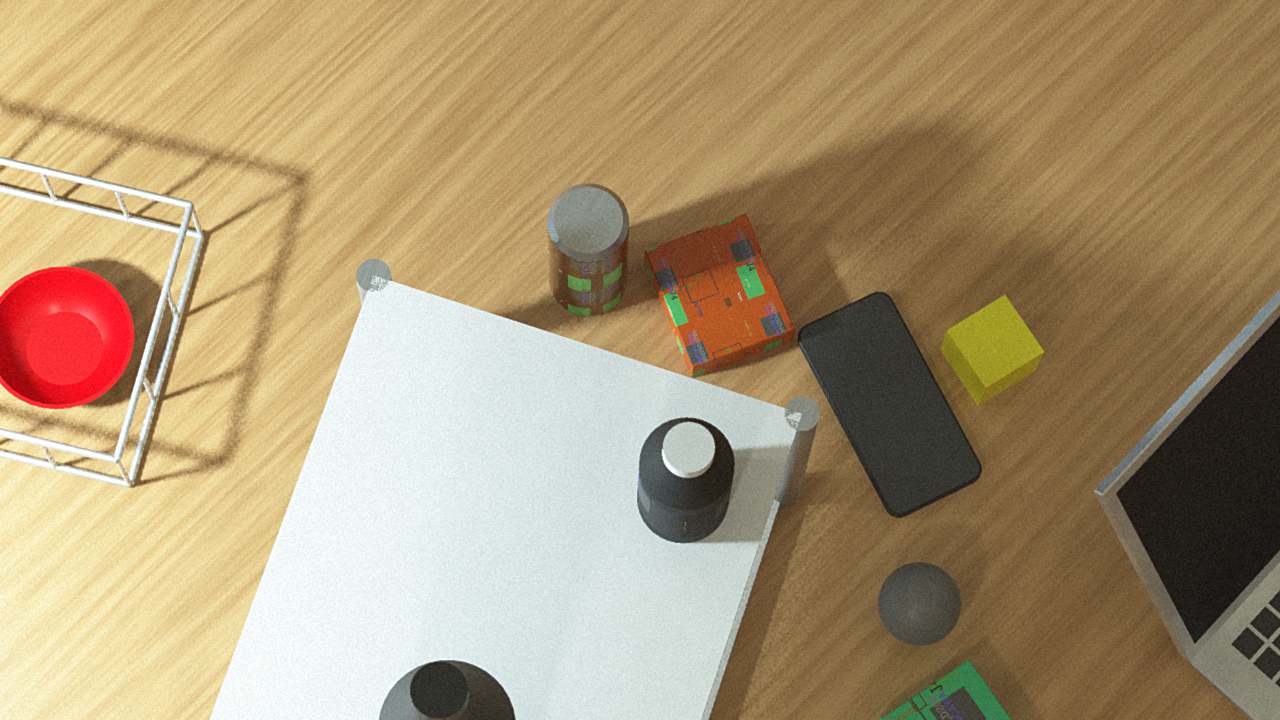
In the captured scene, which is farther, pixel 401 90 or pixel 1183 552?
pixel 401 90

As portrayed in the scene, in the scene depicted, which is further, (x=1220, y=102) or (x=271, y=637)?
(x=1220, y=102)

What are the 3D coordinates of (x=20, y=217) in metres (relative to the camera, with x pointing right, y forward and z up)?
(-0.424, 2.425, 0.098)

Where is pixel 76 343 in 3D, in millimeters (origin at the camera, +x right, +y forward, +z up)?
(-381, 2397, 11)

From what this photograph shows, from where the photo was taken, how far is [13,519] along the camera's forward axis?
236.7 cm

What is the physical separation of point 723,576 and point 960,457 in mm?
286

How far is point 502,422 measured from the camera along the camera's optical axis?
218.0 centimetres

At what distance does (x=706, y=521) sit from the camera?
2117mm

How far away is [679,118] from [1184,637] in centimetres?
49.7

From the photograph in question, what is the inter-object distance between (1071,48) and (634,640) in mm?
590

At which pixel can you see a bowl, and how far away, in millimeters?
(63,337), 2398 millimeters

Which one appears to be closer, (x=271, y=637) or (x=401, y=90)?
(x=271, y=637)

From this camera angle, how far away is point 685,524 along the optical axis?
6.926 ft

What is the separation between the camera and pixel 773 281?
2.392 meters

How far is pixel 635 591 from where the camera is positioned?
215.2 centimetres

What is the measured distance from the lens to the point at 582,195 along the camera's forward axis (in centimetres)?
229.4

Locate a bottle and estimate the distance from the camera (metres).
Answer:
[685, 479], 2.059 metres

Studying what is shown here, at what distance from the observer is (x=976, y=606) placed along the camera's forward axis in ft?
7.747

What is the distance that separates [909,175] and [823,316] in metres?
0.121
